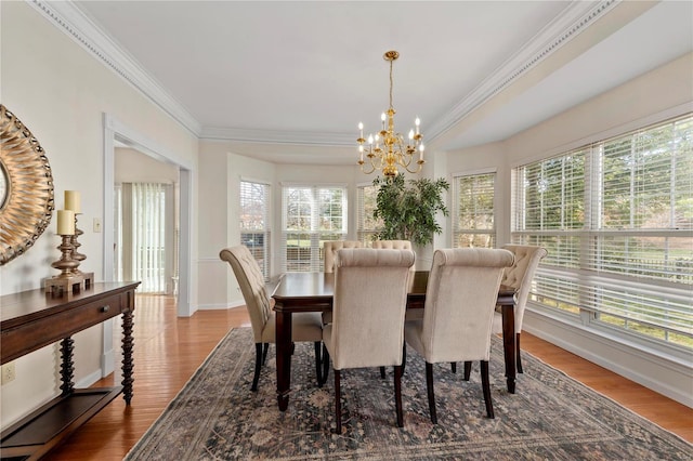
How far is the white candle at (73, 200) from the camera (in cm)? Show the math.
Opposite edges: (75, 190), (75, 214)
Physical span ≈ 14.6 cm
Span in pixels = 214 - 190 = 24 px
Focal length ≈ 320 px
Distance from the camera = focal length × physical span / span in pixels = 320 × 14.6 / 24 = 194.7 cm
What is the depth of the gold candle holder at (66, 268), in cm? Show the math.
Opposite edges: (65, 234), (65, 296)
Physical span ≈ 36.6 cm
Span in pixels = 296 - 234 = 62 px
Distance from the camera = focal length × physical span / span in pixels = 320 × 36.6 / 62 = 188.9 cm
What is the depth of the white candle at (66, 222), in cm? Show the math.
Opposite edges: (65, 209), (65, 235)
Physical span ≈ 15.6 cm
Span in pixels = 235 - 209 = 26 px
Distance from the camera = focal length × physical span / span in pixels = 320 × 15.6 / 26 = 192.0 cm
